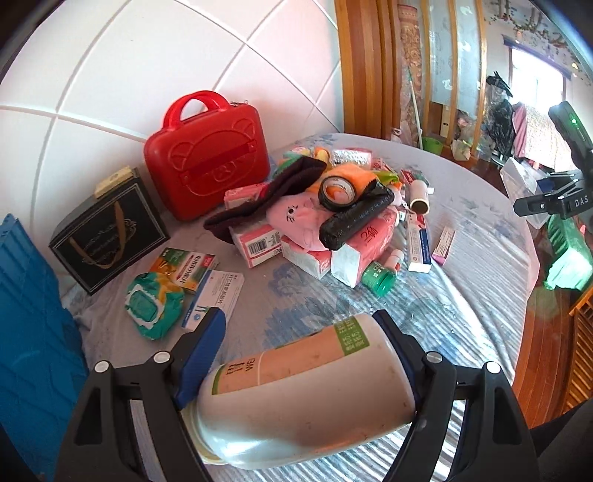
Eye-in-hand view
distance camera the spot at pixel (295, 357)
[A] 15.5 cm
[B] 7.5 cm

[B]

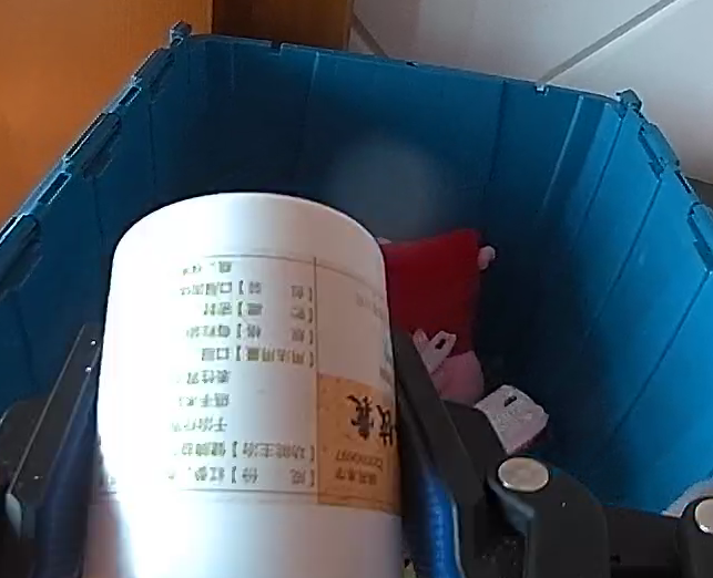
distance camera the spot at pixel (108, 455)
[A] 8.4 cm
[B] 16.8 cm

[A]

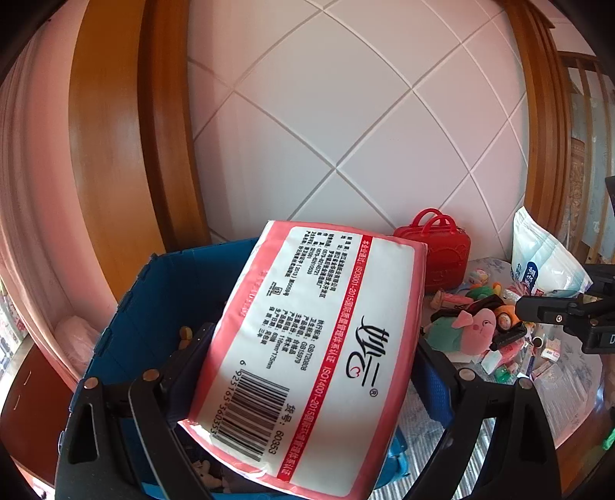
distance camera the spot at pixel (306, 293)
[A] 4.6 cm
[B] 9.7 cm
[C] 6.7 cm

[B]

